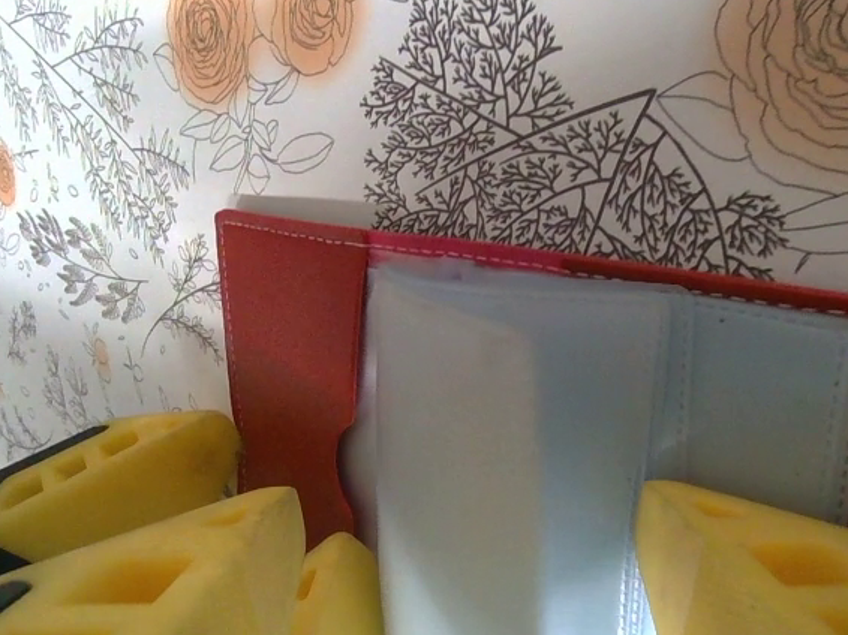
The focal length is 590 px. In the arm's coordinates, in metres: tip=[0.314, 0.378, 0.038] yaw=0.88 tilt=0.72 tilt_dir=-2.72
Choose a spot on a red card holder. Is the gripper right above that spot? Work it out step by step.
Red card holder: at (294, 274)
Where the gripper would land: (508, 485)
Error right in the image: about -0.066 m
Error up in the image: about 0.033 m
Image right, in the arm's axes = (cos(yaw), sin(yaw)) = (cos(0.88), sin(0.88)) = (0.637, 0.771)
Image up, in the arm's axes = (-sin(yaw), cos(yaw)) = (-0.771, 0.637)
Move = error right * image right + error up * image up = -0.066 * (0.637, 0.771) + 0.033 * (-0.771, 0.637) = (-0.067, -0.030) m
Target = tip + move = (0.314, 0.378) + (-0.067, -0.030) = (0.247, 0.348) m
Distance to move = sqrt((-0.067)^2 + (-0.030)^2) = 0.073 m
Lined up (within 0.02 m)? 0.073 >= 0.02, so no
